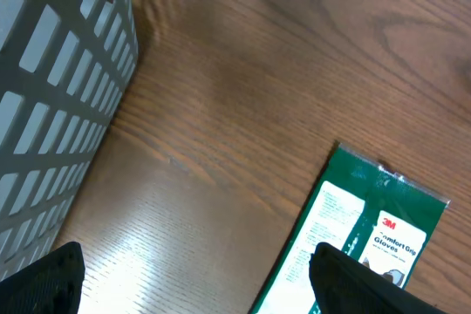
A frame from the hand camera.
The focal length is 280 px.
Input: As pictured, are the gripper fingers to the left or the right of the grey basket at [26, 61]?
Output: Right.
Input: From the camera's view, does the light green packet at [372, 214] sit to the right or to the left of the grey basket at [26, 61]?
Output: Right.
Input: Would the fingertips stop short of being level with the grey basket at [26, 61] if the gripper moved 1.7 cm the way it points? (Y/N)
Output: Y.
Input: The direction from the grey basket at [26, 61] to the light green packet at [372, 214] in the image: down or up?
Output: Down.
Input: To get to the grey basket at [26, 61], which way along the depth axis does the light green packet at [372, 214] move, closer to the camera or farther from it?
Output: Closer.
